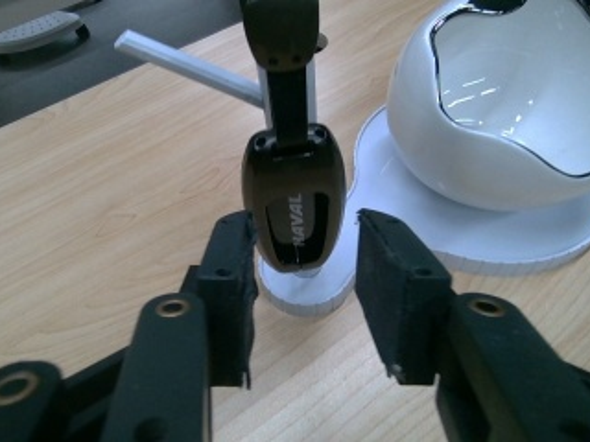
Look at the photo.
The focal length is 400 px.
Not the pixel distance, the real one: how far is the surface at (104,172) from the surface at (273,380)?
A: 9 in B: 4 in
A: 9 in
Report the depth value at the surface at (104,172).
A: 9 in B: 25 in C: 13 in D: 18 in
C: 13 in
Find the distance between the surface at (262,288) and the camera.
A: 18 in B: 64 in C: 34 in D: 10 in
D: 10 in
What's the depth to the surface at (96,223)?
A: 11 in B: 73 in C: 39 in D: 21 in
A: 11 in
